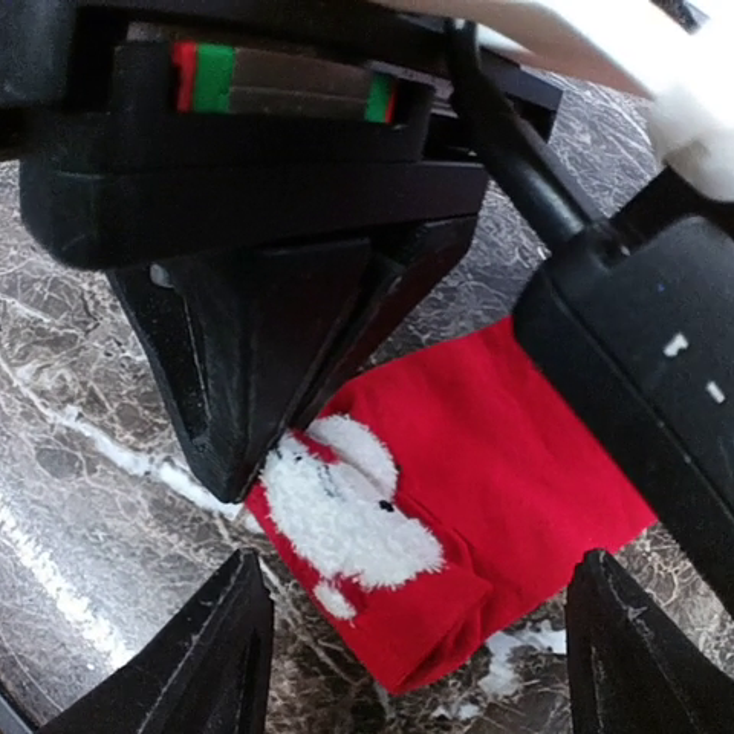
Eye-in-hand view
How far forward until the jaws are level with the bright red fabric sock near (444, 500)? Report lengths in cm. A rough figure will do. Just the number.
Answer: 4
